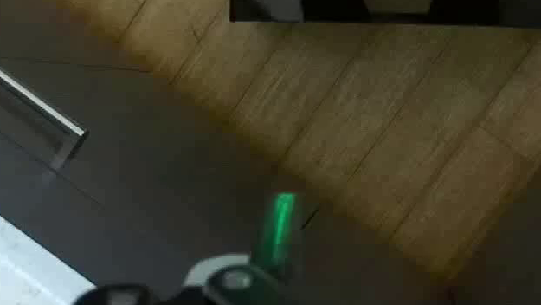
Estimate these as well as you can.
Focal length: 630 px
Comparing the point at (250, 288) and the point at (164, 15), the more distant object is the point at (164, 15).
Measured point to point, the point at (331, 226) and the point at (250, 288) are ninety-seven centimetres apart.
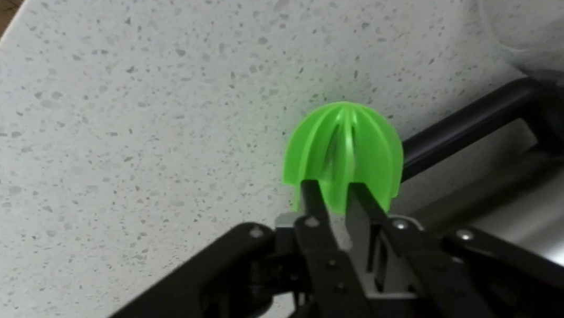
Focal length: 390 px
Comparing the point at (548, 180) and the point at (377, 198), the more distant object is the point at (548, 180).
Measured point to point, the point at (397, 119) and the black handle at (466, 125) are four centimetres apart.
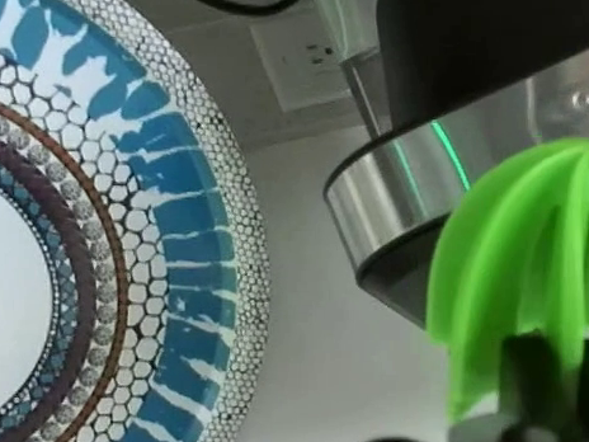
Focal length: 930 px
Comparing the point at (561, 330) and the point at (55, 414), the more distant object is the point at (55, 414).
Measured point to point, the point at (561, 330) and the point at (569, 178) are three centimetres apart.
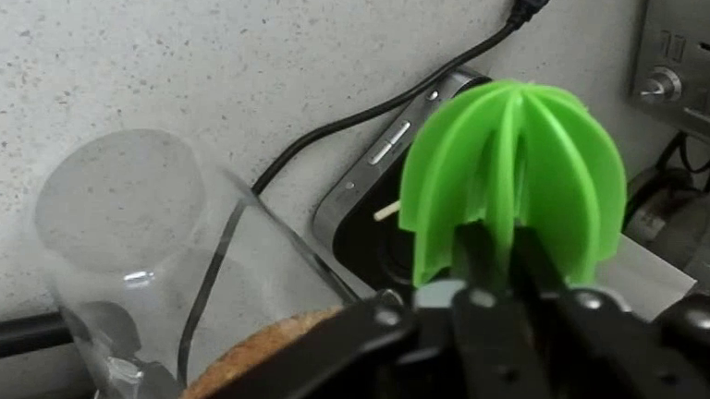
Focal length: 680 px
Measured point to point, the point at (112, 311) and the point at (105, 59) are fifteen centimetres apart.
